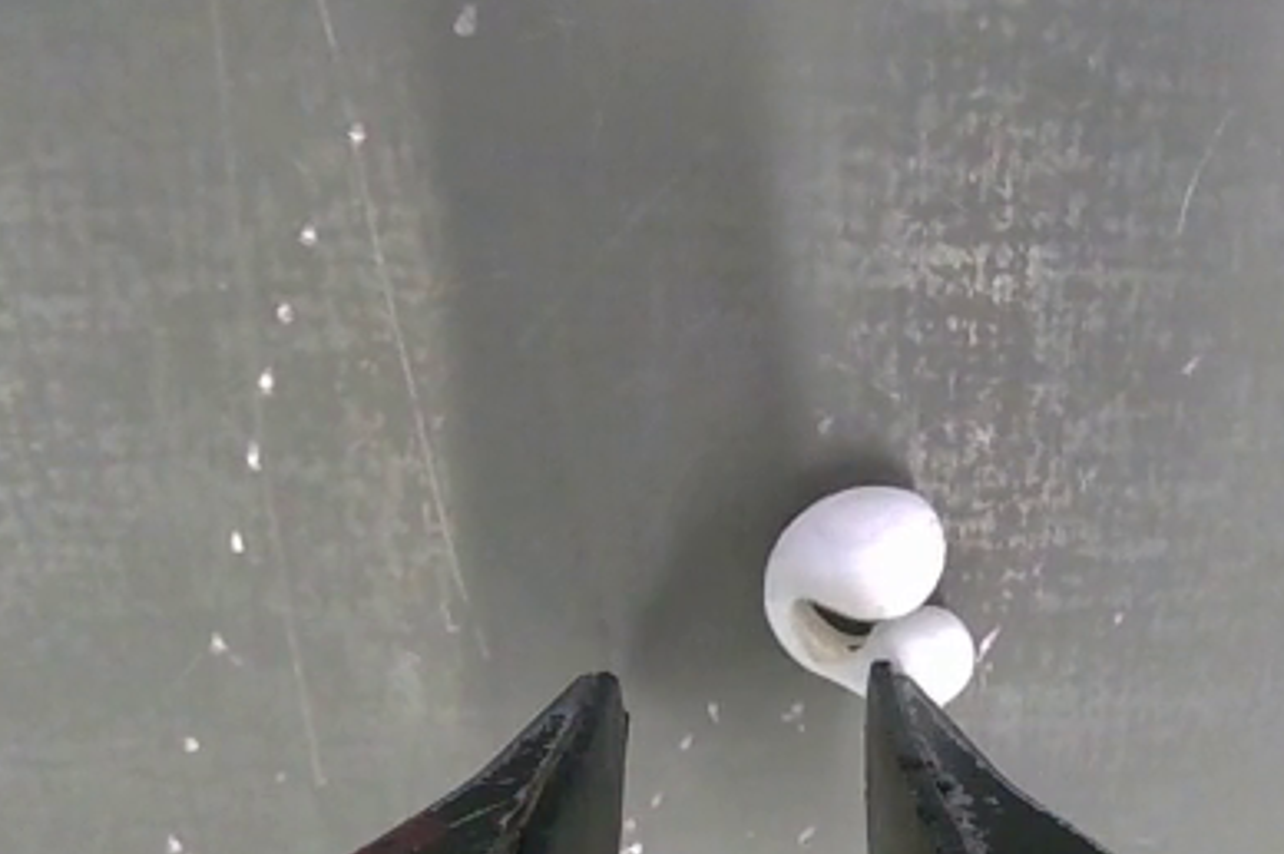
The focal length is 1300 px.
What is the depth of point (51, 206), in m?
0.130
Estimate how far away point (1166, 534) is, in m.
0.157
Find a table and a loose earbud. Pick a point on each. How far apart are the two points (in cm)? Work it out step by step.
Table: at (1110, 216), depth ≈ 14.1 cm
Loose earbud: at (862, 580), depth ≈ 14.3 cm
Gap in the image plane ≈ 4.8 cm
Depth gap = 14.3 - 14.1 = 0.2 cm
Straight-line distance = sqrt(gap in the image plane^2 + depth gap^2) = sqrt(4.8^2 + 0.2^2) = 4.8 cm
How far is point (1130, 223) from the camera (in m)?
0.142
